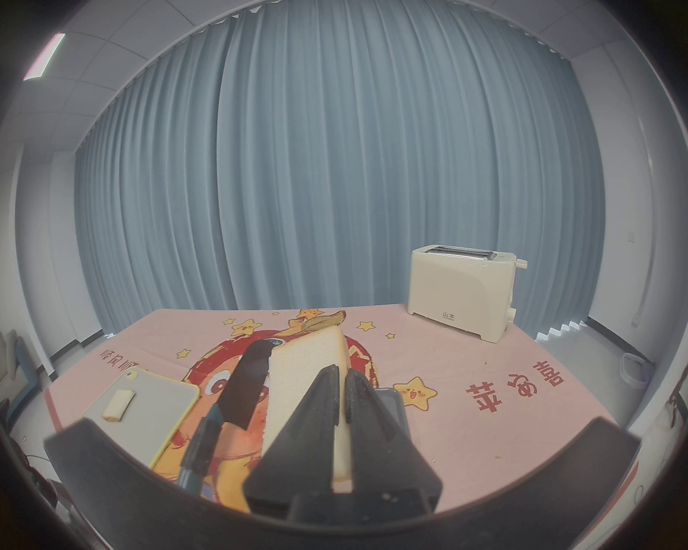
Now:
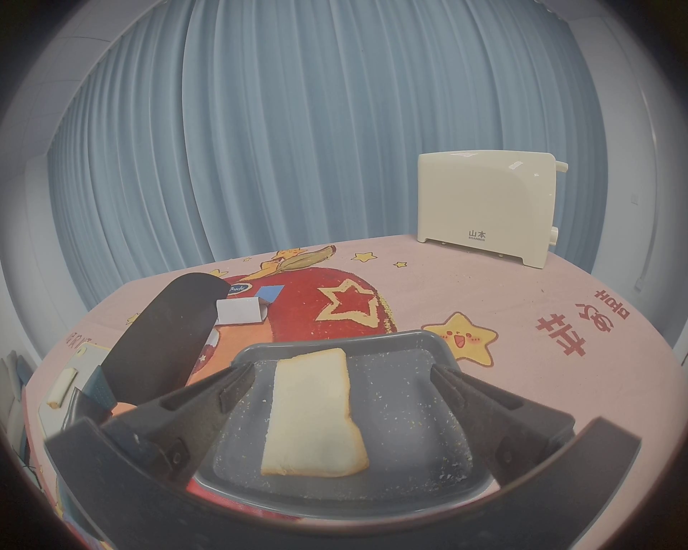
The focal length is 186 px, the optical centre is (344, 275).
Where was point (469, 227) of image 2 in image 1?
[443, 310]
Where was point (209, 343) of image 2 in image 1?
[264, 384]
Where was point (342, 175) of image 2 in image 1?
[354, 234]
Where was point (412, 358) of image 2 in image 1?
[383, 402]
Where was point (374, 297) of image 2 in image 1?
[369, 361]
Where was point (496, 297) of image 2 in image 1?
[447, 367]
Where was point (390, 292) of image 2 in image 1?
[380, 359]
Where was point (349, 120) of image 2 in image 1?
[362, 185]
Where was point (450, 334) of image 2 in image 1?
[409, 390]
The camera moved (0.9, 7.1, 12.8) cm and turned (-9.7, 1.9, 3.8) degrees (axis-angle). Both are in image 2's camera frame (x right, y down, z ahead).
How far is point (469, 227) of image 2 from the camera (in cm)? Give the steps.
Same point in image 1: (443, 310)
Lens distortion: too large to triangulate
Depth ≈ 25.0 cm
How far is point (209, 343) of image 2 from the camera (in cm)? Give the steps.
Same point in image 1: (264, 384)
Lens distortion: too large to triangulate
Depth ≈ 15.9 cm
